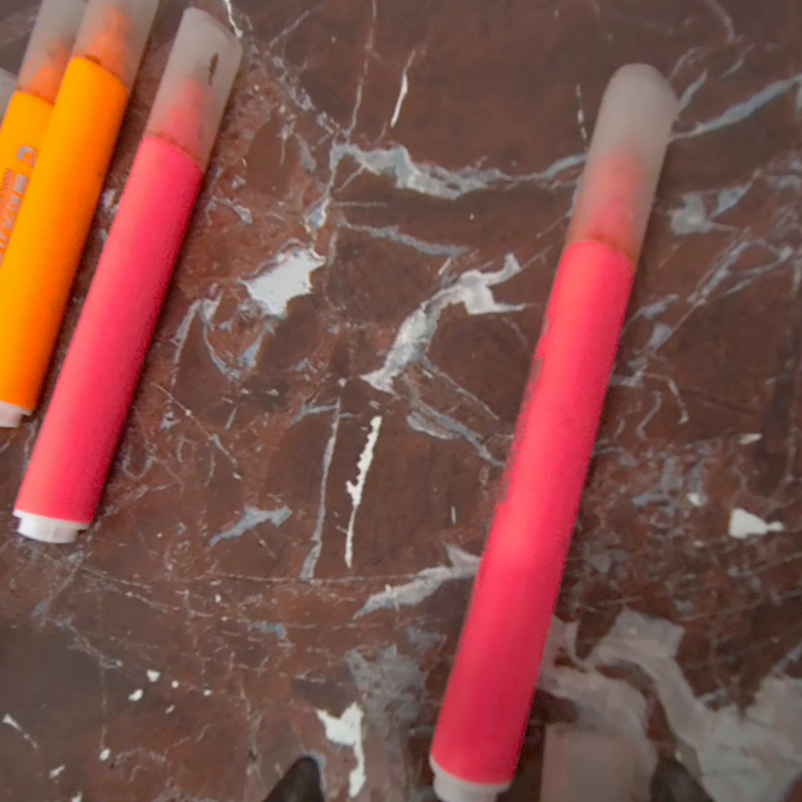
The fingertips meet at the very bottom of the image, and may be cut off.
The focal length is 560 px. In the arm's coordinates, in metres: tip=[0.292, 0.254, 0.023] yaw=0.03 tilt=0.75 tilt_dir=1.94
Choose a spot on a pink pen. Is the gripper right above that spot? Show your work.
Pink pen: at (486, 707)
Where the gripper would land: (478, 779)
Offset right in the picture ≈ 0.001 m
Offset up in the picture ≈ 0.012 m
Picture right, in the arm's axes = (cos(yaw), sin(yaw)) = (cos(0.03), sin(0.03)) = (1.000, 0.030)
Picture up, in the arm's axes = (-sin(yaw), cos(yaw)) = (-0.030, 1.000)
Move = offset right × picture right + offset up × picture up = 0.001 × (1.000, 0.030) + 0.012 × (-0.030, 1.000) = (0.001, 0.012) m
Goal = tip + move = (0.292, 0.254) + (0.001, 0.012) = (0.293, 0.266) m
Length of the move = √(0.001² + 0.012²) = 0.012 m
Lined up (within 0.02 m)? 0.012 < 0.02, so yes
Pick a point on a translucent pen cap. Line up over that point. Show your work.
Translucent pen cap: at (636, 116)
Where the gripper would land: (478, 779)
Offset right in the picture ≈ 0.034 m
Offset up in the picture ≈ 0.113 m
Picture right, in the arm's axes = (cos(yaw), sin(yaw)) = (cos(0.03), sin(0.03)) = (1.000, 0.030)
Picture up, in the arm's axes = (-sin(yaw), cos(yaw)) = (-0.030, 1.000)
Move = offset right × picture right + offset up × picture up = 0.034 × (1.000, 0.030) + 0.113 × (-0.030, 1.000) = (0.031, 0.114) m
Goal = tip + move = (0.292, 0.254) + (0.031, 0.114) = (0.323, 0.368) m
Length of the move = √(0.031² + 0.114²) = 0.118 m
Lined up to begin with (within 0.02 m)? 0.118 ≥ 0.02, so no
